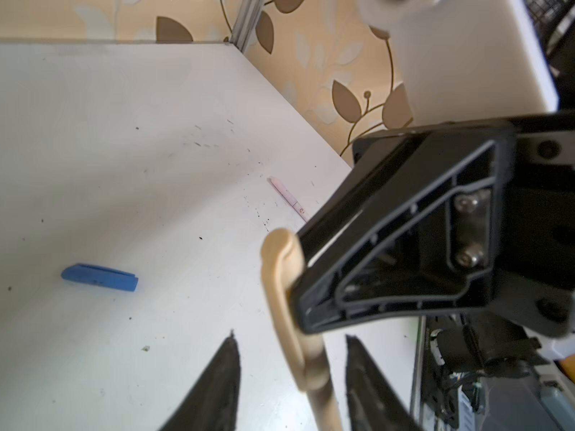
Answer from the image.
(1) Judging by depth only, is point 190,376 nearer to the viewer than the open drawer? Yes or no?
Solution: not visible
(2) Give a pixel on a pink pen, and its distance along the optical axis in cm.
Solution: 287,194, 42.7 cm
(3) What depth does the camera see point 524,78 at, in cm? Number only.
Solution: 8.0
